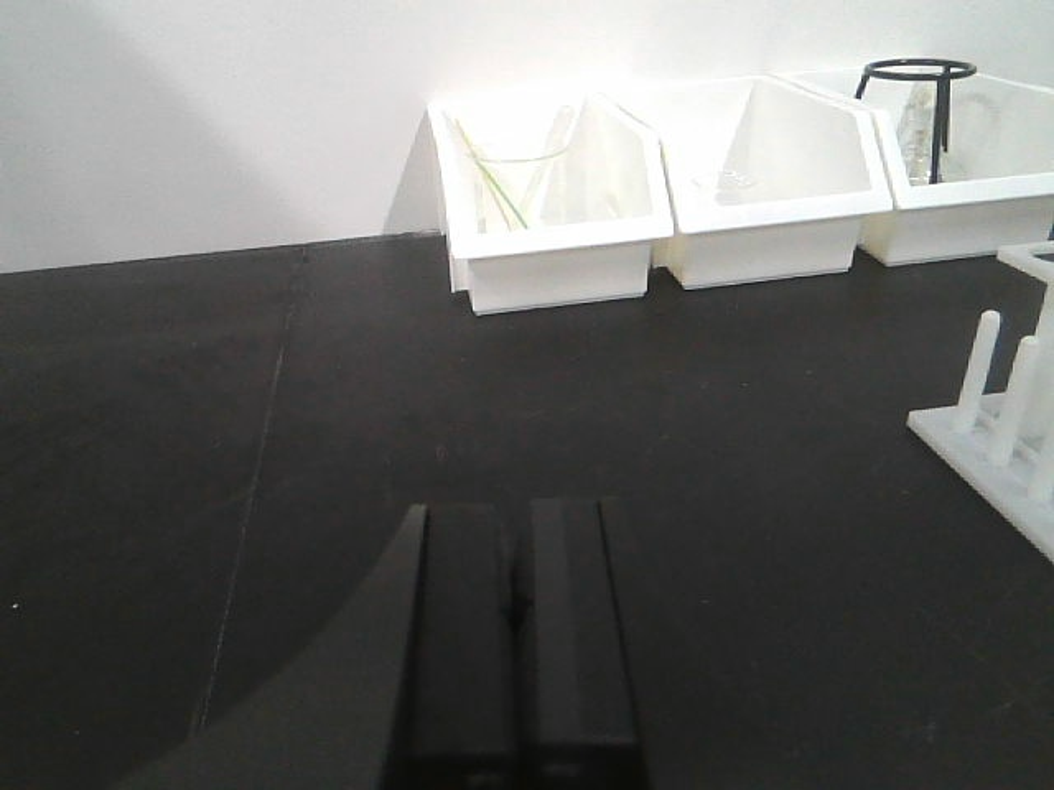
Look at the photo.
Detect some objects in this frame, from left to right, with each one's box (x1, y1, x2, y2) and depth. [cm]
- white plastic bin: [428, 91, 672, 314], 75.8 cm
- white plastic bin: [611, 77, 891, 288], 73.6 cm
- white plastic bin: [784, 69, 1054, 265], 59.2 cm
- black wire stand: [855, 58, 977, 184], 64.0 cm

